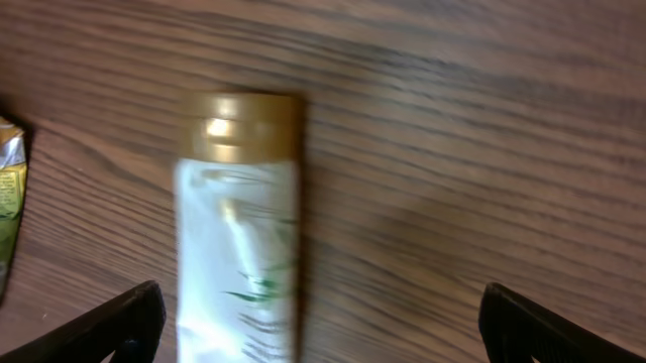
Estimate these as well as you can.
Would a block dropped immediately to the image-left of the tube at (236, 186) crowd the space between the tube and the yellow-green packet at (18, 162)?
Yes.
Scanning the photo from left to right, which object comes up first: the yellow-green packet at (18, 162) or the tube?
The yellow-green packet.
